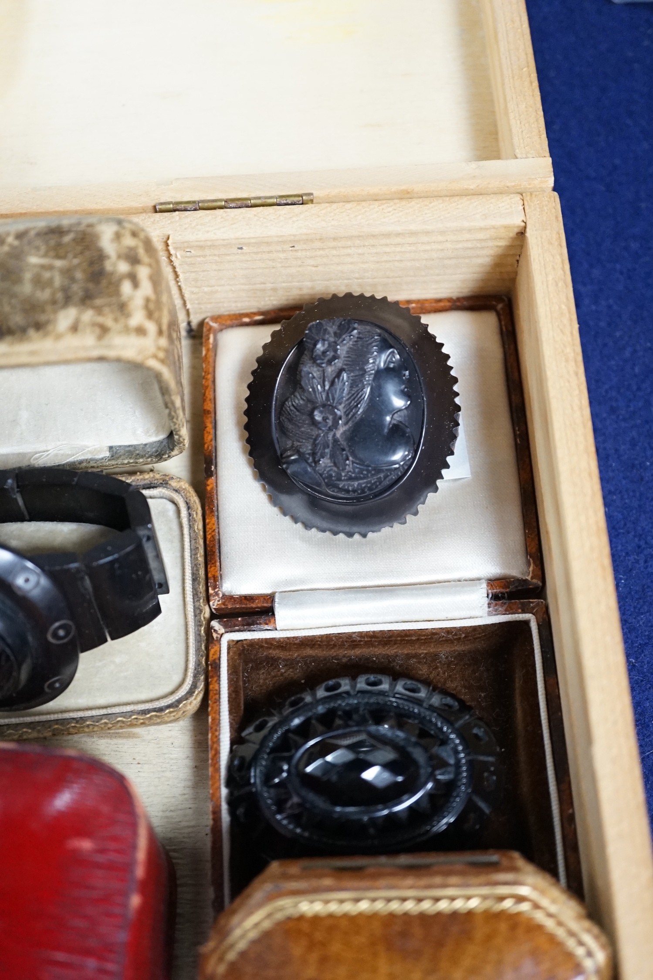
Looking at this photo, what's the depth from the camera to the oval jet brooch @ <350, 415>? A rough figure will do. approximately 0.30 m
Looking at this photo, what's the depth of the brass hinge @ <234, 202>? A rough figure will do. approximately 0.31 m
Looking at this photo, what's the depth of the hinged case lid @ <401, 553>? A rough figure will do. approximately 0.31 m
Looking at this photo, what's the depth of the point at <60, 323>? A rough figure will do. approximately 0.26 m
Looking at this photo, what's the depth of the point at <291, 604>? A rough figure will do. approximately 0.31 m
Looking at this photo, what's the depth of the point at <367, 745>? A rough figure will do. approximately 0.28 m
